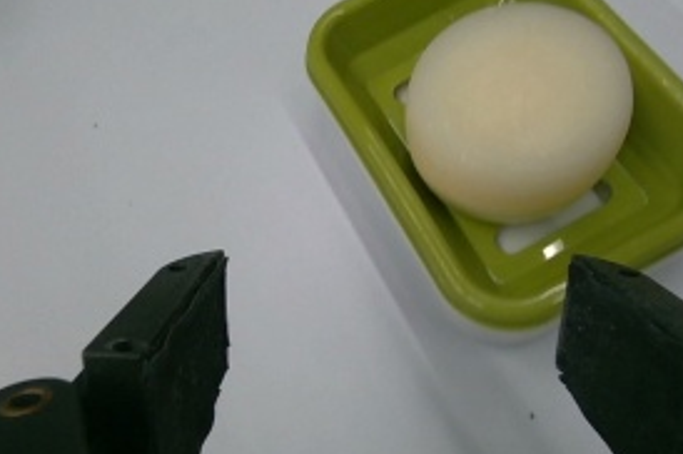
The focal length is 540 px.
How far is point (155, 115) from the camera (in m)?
0.238
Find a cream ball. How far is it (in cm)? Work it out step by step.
Pixel: (519, 86)
Endpoints: (407, 113), (629, 113)
Span in pixels = 629 - 407 = 222 px
Real span ≈ 6.3 cm
Distance = focal length * real span / span in pixels = 540 * 6.3 / 222 = 15.3 cm
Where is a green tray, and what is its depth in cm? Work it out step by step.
Pixel: (669, 190)
Endpoints: (387, 199), (643, 44)
Span in pixels = sqrt((643 - 387)^2 + (199 - 44)^2) = 299 px
Real span ≈ 9.3 cm
Distance = focal length * real span / span in pixels = 540 * 9.3 / 299 = 16.8 cm
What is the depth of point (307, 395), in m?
0.184
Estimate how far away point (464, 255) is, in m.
0.173
